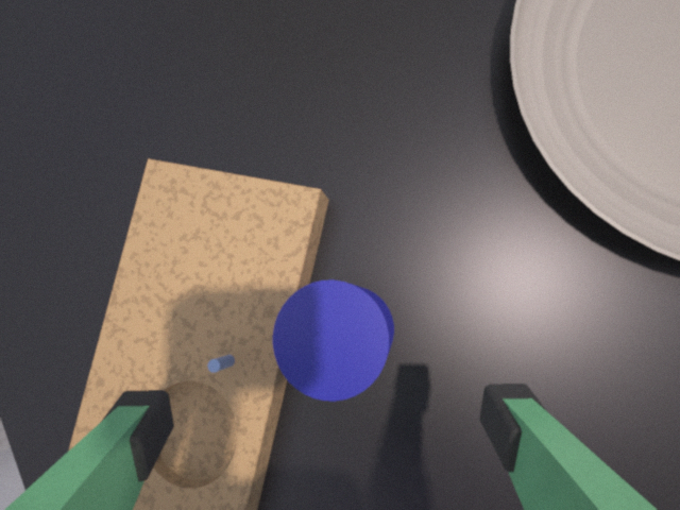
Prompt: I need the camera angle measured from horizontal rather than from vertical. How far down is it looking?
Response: 78°

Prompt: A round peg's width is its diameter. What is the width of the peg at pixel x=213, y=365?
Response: 0.2 in

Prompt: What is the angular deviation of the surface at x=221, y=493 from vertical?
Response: 90°

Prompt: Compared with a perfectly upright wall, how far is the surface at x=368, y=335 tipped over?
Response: 90°

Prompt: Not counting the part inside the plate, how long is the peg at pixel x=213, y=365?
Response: 0.5 in

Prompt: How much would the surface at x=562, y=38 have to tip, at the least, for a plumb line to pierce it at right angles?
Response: 16°

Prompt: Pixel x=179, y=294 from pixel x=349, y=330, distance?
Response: 3.2 in

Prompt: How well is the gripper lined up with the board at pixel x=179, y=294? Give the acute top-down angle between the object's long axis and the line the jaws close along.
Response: 76°

